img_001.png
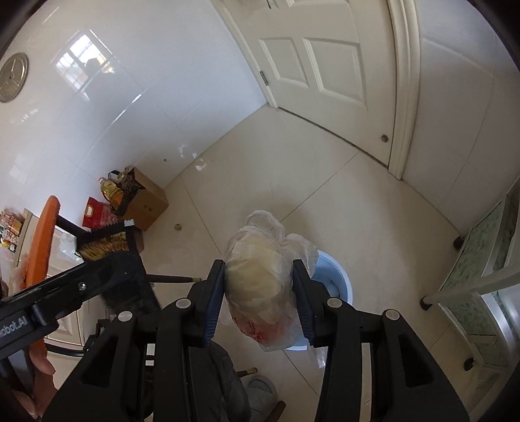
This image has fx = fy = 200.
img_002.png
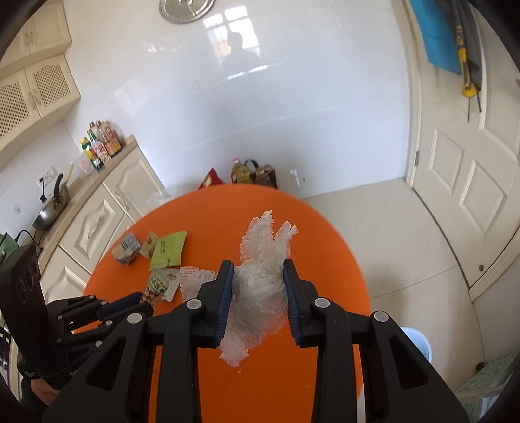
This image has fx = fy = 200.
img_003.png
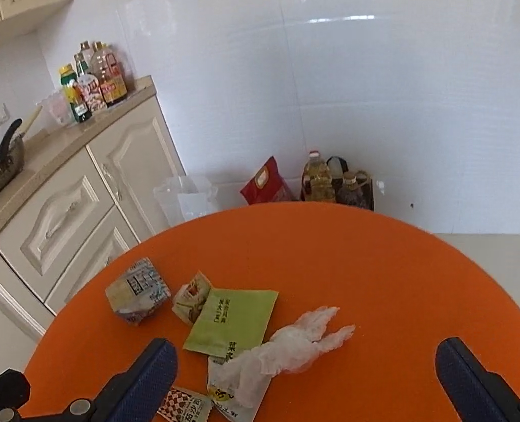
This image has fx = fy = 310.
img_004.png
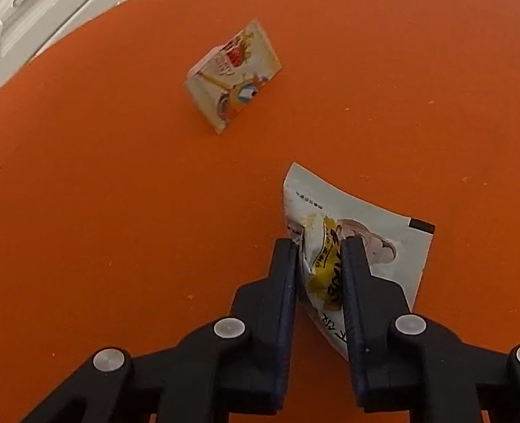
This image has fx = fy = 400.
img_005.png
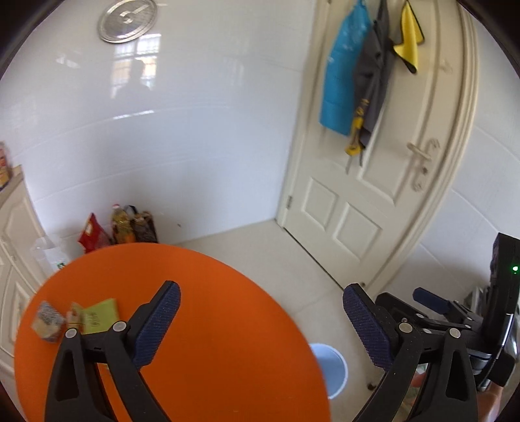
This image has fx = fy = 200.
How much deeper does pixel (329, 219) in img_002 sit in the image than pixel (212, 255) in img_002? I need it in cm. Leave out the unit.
89.7
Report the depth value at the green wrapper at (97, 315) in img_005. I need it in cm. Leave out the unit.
22.8
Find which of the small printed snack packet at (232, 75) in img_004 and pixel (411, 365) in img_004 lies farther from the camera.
small printed snack packet at (232, 75) in img_004
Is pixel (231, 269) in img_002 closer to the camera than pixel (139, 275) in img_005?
Yes
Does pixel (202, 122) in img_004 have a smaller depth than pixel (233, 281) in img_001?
No
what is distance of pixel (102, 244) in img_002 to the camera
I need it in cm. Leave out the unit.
76.7
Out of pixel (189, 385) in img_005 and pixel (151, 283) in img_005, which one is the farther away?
pixel (151, 283) in img_005
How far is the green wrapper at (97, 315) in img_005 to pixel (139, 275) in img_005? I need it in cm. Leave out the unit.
11.6
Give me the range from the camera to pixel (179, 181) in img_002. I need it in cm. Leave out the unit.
131.4
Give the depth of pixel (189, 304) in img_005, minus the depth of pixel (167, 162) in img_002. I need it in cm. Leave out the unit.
-93.9
